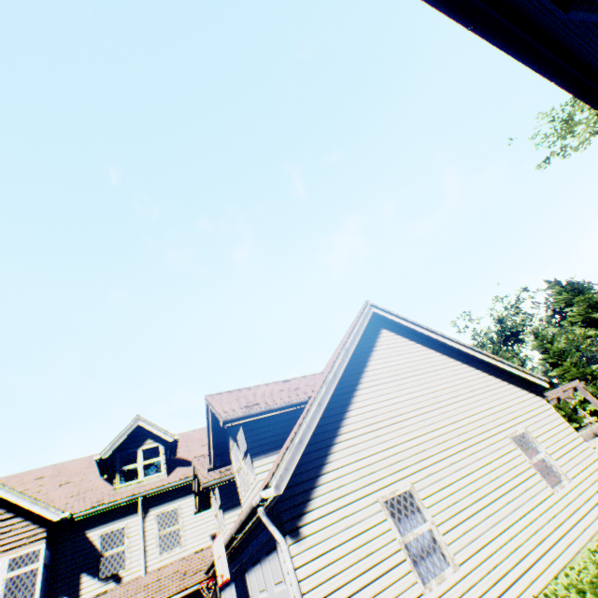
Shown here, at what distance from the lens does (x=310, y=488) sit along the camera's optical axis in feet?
20.0

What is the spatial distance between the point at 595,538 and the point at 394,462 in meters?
5.06

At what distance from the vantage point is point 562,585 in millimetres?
5734

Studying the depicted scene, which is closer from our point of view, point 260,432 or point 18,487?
point 260,432

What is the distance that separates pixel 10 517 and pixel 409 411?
564 inches

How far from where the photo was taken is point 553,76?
5.57m

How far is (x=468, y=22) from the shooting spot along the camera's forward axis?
4.36 metres

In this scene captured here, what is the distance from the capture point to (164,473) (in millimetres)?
14148

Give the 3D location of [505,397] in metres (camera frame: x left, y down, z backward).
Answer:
(-6.85, 3.28, -9.94)

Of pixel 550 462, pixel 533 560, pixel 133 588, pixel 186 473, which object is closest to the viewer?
pixel 533 560

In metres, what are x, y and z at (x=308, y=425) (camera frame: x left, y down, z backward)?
(-0.22, 2.80, -6.62)

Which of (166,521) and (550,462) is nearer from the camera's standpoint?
(550,462)

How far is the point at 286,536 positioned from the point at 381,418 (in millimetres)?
3604

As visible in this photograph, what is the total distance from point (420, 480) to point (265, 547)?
3.75 m

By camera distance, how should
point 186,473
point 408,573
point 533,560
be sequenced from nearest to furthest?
point 408,573
point 533,560
point 186,473

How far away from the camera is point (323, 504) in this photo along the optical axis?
5945 mm

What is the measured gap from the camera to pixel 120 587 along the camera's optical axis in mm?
10906

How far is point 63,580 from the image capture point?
10.7 metres

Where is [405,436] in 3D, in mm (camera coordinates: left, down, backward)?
(-2714, 3527, -7652)

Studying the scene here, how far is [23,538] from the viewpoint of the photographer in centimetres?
1037

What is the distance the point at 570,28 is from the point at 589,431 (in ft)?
121

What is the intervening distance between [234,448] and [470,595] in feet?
21.7

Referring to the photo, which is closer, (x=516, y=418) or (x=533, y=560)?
(x=533, y=560)
